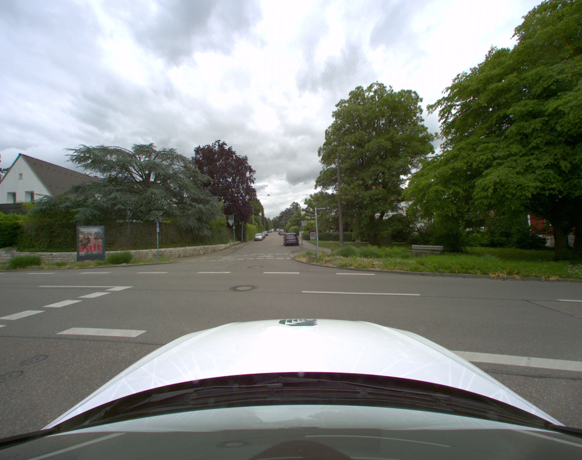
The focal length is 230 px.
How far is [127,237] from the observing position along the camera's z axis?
19471mm

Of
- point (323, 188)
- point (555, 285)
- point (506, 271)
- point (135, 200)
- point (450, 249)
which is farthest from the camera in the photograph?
point (323, 188)

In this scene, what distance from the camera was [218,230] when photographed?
31533 millimetres

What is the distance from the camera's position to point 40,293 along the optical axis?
7.13 meters

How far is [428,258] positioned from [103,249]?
19154mm

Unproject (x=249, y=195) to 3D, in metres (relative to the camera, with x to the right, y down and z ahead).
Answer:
(-6.98, -5.73, 39.21)

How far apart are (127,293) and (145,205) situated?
1460 centimetres

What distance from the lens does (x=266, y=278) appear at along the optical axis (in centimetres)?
835

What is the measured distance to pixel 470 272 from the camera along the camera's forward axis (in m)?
8.59

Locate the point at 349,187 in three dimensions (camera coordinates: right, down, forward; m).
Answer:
(5.39, -3.83, 21.37)

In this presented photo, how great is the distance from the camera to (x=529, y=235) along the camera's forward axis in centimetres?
2364

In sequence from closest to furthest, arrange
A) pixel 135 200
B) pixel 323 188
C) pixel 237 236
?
pixel 135 200 → pixel 323 188 → pixel 237 236

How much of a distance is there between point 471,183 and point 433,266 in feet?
21.0

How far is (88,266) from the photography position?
13.9 meters

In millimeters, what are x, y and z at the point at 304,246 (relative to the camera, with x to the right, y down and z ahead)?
(1541, 1820, 25868)

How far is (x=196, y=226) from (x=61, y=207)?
920 cm

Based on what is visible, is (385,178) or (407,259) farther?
(385,178)

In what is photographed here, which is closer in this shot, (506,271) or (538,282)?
(538,282)

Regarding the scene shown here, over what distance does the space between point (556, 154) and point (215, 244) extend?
26.7 meters

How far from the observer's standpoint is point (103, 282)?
8.61m

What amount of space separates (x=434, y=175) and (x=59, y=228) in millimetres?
26188

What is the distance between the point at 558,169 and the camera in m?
9.48

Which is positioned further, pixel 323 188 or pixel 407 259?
pixel 323 188
